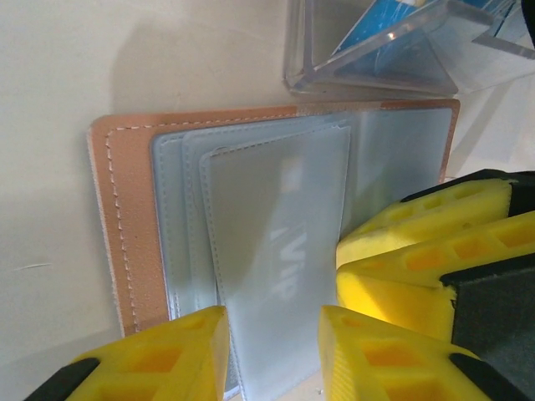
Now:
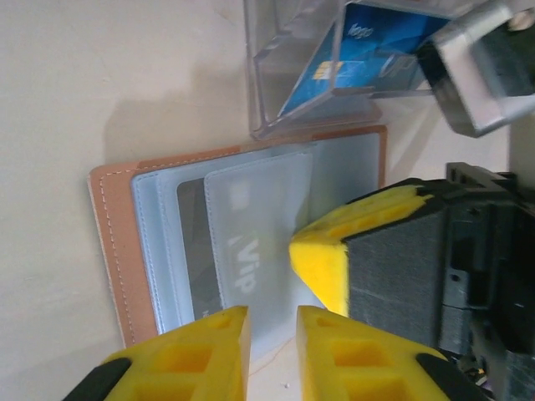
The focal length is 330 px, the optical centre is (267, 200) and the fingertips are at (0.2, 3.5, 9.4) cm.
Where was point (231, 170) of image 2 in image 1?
[279, 139]
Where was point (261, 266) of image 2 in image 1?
[306, 267]
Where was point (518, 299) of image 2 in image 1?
out of view
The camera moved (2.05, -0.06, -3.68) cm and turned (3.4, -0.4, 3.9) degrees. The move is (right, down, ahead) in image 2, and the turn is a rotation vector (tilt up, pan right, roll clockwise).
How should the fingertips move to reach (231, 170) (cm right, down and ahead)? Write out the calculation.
In image 1: (279, 139)
Lens distortion: small
Corrected for the turn = (279, 139) rotated by (-3.4, 0.4, -3.9) degrees = (278, 158)
Disparity in x = 278 - 231 = 47 px
Pixels from centre = 278 - 267 = 11 px
Depth = (focal length * move right - pixels from centre * move ahead) / disparity = (330 * 2.05 - 11 * (-3.68)) / 47 = (676.5 - (-40.48)) / 47 = 716.98 / 47 = 15.3 cm
Right of the camera = (x - centre x) * depth / focal length = (231 - 267) * 15.3 / 330 = -1.7 cm
Down from the camera = (y - centre y) * depth / focal length = (170 - 200) * 15.3 / 330 = -1.4 cm
Offset = (right, down, depth) - fingertips = (-1.7, -1.4, 15.3) - (0.2, 3.5, 9.4) = (-1.9, -4.9, 5.9) cm
Is that point where the fingertips would close? no
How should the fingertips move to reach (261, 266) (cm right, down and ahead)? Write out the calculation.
In image 1: (306, 267)
Lens distortion: small
Corrected for the turn = (306, 267) rotated by (-3.4, 0.4, -3.9) degrees = (314, 285)
Disparity in x = 314 - 261 = 53 px
Pixels from centre = 314 - 267 = 47 px
Depth = (focal length * move right - pixels from centre * move ahead) / disparity = (330 * 2.05 - 47 * (-3.68)) / 53 = (676.5 - (-172.96)) / 53 = 849.46 / 53 = 16.0 cm
Right of the camera = (x - centre x) * depth / focal length = (261 - 267) * 16.0 / 330 = -0.3 cm
Down from the camera = (y - centre y) * depth / focal length = (266 - 200) * 16.0 / 330 = 3.2 cm
Offset = (right, down, depth) - fingertips = (-0.3, 3.2, 16.0) - (0.2, 3.5, 9.4) = (-0.5, -0.3, 6.6) cm
Is that point where the fingertips would close? no
